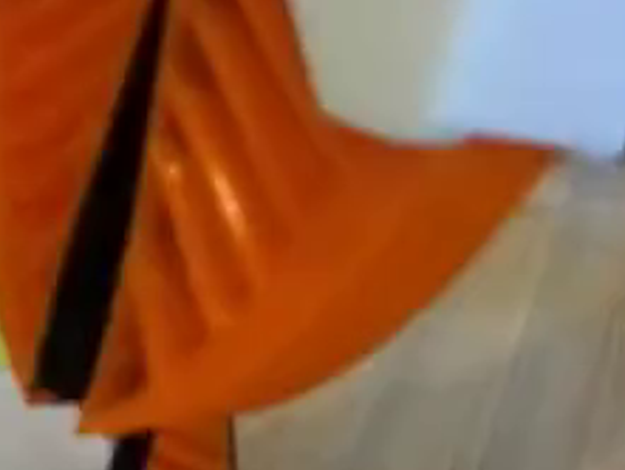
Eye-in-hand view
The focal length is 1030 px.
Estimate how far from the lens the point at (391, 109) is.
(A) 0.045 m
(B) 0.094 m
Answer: B
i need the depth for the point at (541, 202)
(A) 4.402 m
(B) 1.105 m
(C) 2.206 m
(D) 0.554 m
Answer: D
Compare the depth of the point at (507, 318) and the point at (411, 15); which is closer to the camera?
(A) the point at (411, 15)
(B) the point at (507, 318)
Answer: A
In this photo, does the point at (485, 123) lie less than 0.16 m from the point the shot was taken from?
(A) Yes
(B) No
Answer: A
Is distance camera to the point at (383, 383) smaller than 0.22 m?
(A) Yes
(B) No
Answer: B
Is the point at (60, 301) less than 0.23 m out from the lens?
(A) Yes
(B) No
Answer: A
